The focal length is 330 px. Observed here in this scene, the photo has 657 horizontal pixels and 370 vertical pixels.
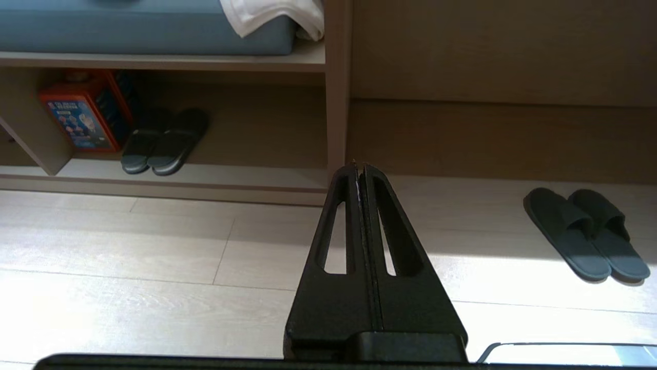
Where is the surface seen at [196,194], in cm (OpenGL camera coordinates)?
(-37.8, -2.0, -94.4)

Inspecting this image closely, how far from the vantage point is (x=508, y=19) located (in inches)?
40.21

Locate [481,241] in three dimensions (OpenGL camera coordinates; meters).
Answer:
(0.390, -0.139, -0.857)

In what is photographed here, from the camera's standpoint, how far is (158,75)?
1.190 meters

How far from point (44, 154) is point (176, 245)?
452 mm

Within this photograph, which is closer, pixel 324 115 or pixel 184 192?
pixel 184 192

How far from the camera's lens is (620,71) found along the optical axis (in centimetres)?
111.1

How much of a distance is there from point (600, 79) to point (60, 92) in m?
1.665

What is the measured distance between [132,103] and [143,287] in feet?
1.948

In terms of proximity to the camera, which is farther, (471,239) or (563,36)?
(563,36)

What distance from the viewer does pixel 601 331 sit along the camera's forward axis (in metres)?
0.702

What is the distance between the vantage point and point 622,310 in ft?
2.395

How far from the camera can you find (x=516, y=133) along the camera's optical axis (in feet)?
3.694

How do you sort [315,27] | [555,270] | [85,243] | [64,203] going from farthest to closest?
[64,203] > [85,243] > [555,270] > [315,27]

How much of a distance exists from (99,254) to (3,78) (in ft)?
1.543

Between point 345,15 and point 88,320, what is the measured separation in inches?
32.80

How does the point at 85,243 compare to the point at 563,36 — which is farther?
the point at 563,36

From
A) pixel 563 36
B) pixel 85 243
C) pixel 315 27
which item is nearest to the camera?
pixel 315 27

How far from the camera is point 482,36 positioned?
1.066 metres

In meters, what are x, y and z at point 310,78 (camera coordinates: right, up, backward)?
(-0.070, 0.385, -1.187)

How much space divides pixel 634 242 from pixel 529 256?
0.917ft

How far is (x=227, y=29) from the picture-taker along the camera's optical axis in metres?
0.611

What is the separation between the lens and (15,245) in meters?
0.870
